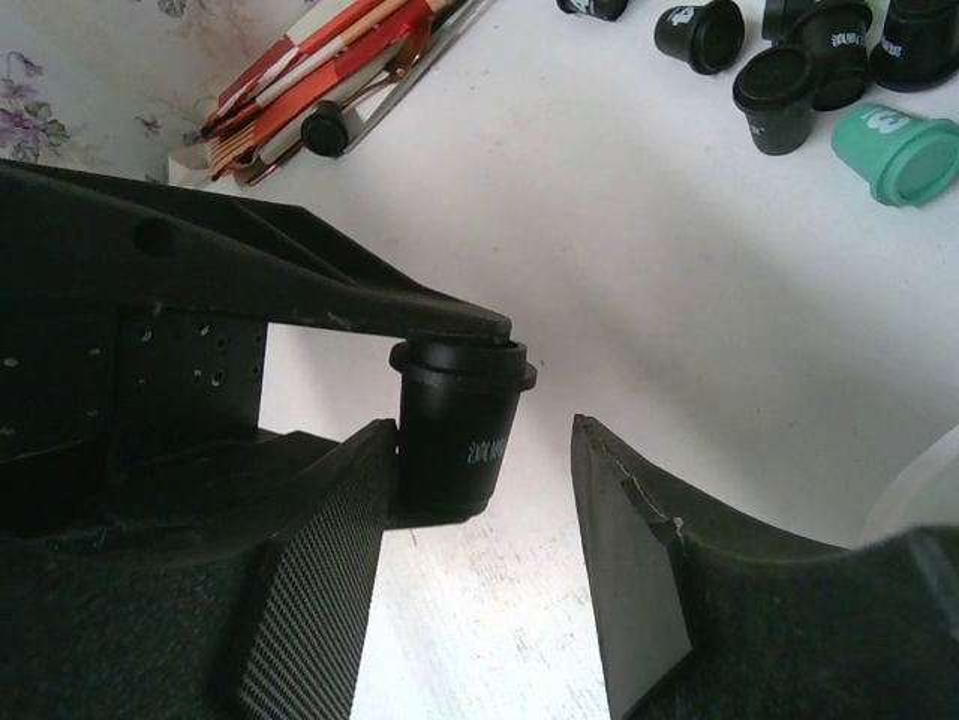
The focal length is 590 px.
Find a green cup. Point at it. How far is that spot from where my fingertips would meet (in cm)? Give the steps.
Where the fingertips would meet: pixel (461, 435), depth ≈ 14.9 cm
Green cup: pixel (904, 153), depth ≈ 22.8 cm
Forward = object depth - fingertip depth = 22.8 - 14.9 = 7.9 cm
Right of the fingertips ≈ 17.0 cm
Down from the fingertips ≈ -10.0 cm
Distance = √(forward² + right² + down²) = √(7.9² + 17.0² + (-10.0)²) = 21.2 cm
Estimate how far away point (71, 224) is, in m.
0.11
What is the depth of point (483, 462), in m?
0.14
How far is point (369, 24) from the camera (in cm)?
48.0
